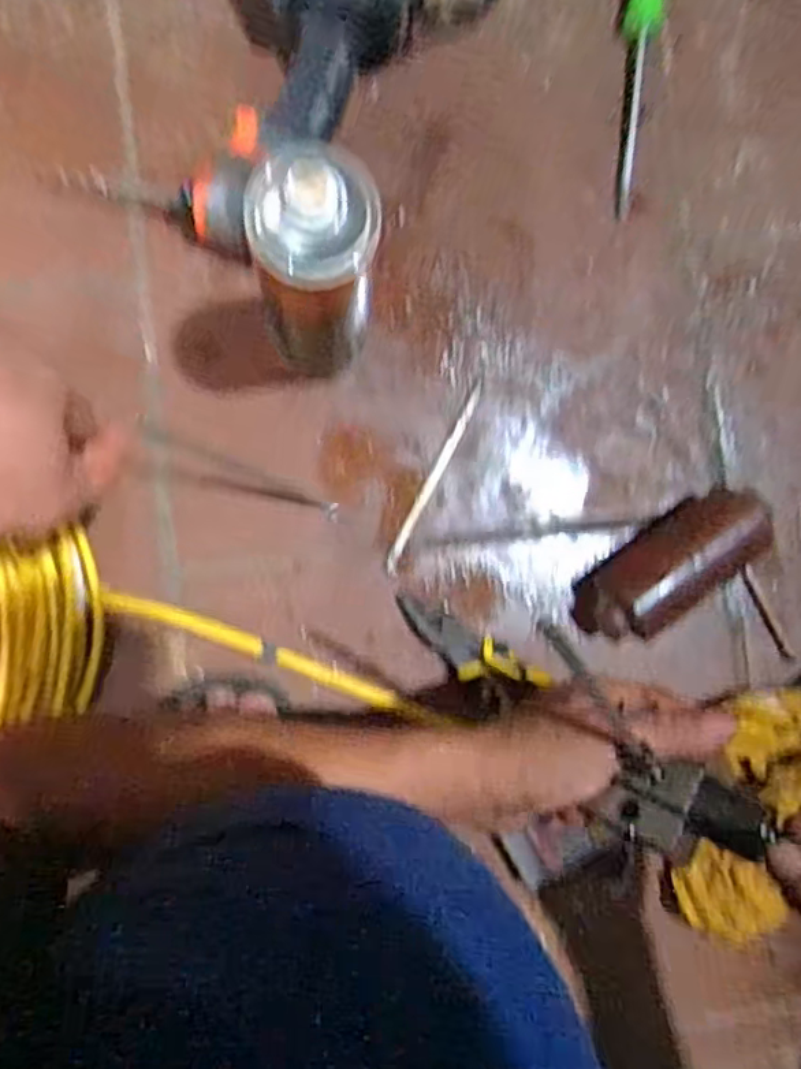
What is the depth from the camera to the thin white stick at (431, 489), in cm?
55.4
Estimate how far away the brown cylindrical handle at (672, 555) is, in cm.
54.5
